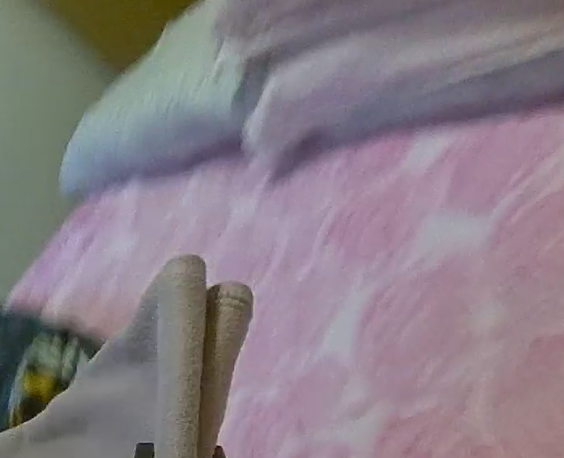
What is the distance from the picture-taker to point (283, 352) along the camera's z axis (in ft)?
1.791

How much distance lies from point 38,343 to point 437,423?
56.3cm

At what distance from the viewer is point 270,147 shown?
2.524 ft

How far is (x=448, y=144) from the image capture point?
0.608 m

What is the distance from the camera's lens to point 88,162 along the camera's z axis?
111.2 cm

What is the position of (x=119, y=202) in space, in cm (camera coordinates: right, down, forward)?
(-29.7, -5.1, 110.2)

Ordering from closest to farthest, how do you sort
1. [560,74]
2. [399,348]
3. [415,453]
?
[415,453], [399,348], [560,74]

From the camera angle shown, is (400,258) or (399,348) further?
(400,258)

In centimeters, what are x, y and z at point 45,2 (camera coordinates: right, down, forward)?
(-89.3, -93.1, 218.7)

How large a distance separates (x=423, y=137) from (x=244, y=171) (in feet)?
1.011

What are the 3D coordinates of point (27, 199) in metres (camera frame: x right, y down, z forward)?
(-0.901, -0.122, 2.054)

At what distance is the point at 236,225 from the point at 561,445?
52.3cm

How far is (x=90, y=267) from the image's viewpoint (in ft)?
3.259

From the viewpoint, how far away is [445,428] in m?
0.387

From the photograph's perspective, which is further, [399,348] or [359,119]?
[359,119]

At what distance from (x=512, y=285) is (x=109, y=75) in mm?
2284

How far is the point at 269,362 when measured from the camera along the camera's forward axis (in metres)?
0.549

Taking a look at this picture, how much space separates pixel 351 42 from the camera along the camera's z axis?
64.3 cm

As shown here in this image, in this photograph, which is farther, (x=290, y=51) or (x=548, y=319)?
(x=290, y=51)

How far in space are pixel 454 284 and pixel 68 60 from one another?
2.214 metres

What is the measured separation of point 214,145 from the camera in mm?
923

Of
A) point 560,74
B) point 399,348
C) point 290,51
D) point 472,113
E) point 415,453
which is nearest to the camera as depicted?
point 415,453

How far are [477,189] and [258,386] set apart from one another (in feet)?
0.873
